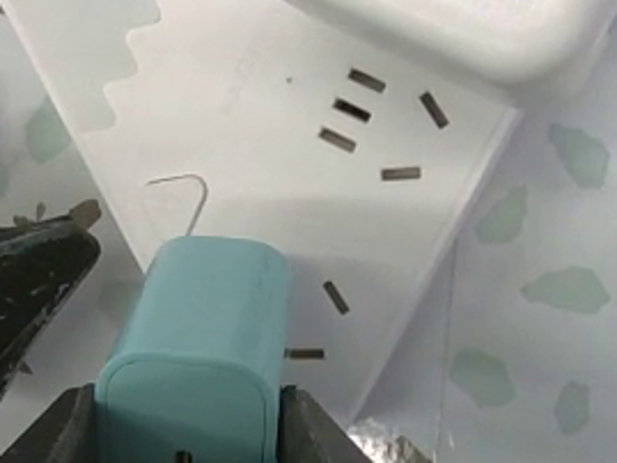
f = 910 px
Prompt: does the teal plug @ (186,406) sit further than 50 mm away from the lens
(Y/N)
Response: Y

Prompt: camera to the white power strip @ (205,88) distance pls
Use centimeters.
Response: roughly 18.7 cm

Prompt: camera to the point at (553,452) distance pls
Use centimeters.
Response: roughly 20.3 cm

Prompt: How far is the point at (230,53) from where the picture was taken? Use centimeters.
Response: roughly 18.5 cm

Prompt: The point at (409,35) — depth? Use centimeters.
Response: roughly 11.7 cm

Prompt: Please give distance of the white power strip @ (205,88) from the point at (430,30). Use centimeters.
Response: roughly 8.0 cm

